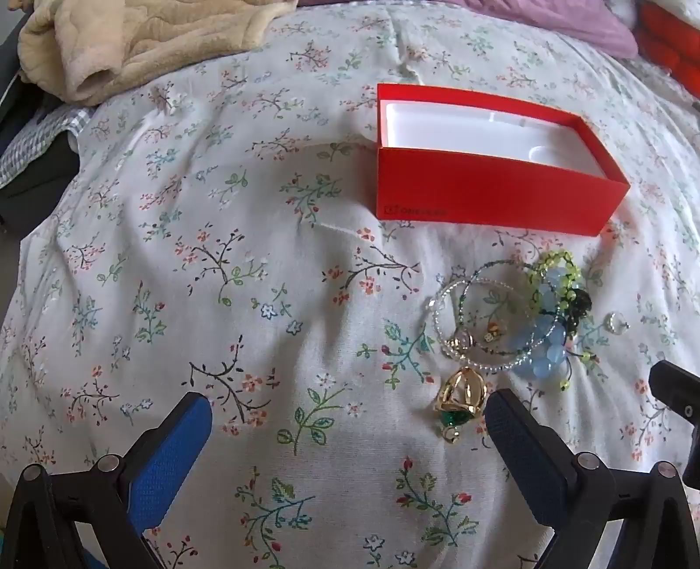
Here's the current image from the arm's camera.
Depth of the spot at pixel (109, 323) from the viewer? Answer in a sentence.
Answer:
The spot at pixel (109, 323) has a depth from the camera of 19.5 centimetres.
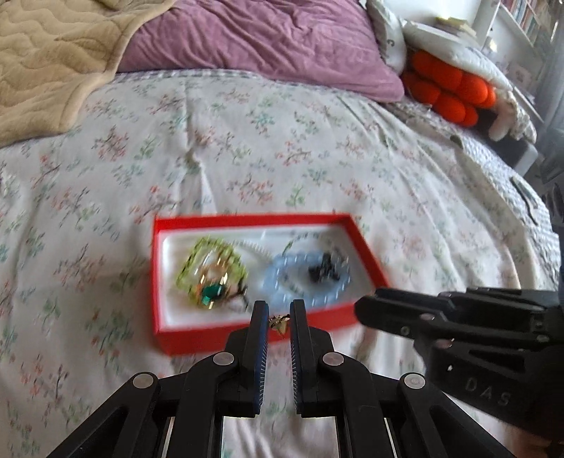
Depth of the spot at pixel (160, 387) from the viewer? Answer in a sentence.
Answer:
The spot at pixel (160, 387) has a depth from the camera of 6.4 centimetres.
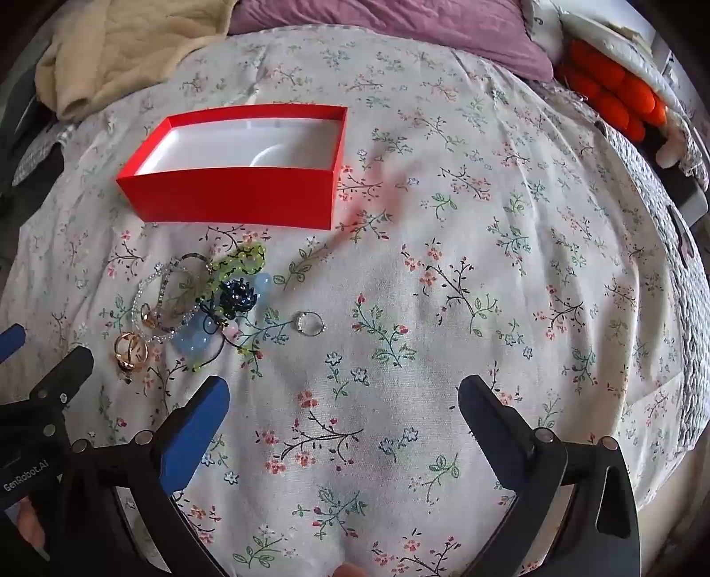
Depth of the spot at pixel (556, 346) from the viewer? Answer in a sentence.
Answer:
The spot at pixel (556, 346) has a depth from the camera of 16.8 centimetres.
